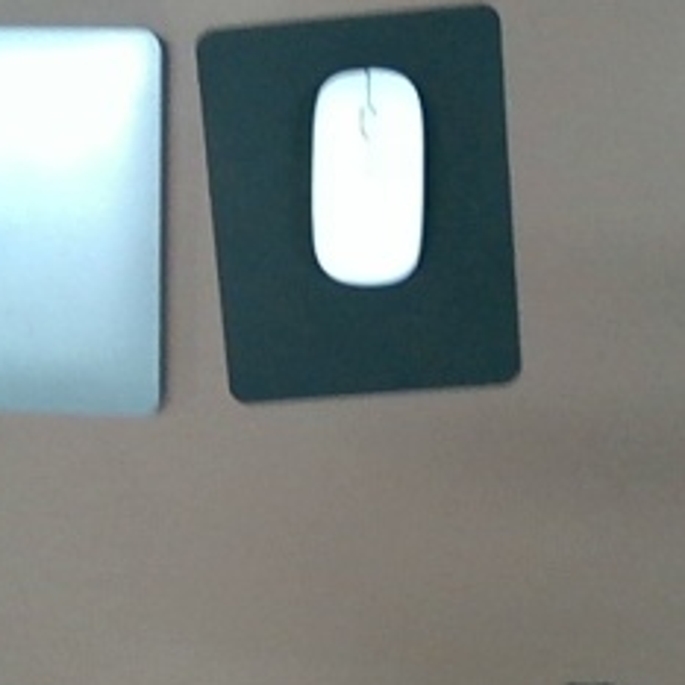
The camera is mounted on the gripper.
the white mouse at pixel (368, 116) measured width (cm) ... 5.8
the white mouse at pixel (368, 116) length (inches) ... 4.6
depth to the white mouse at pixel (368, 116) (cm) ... 60.5
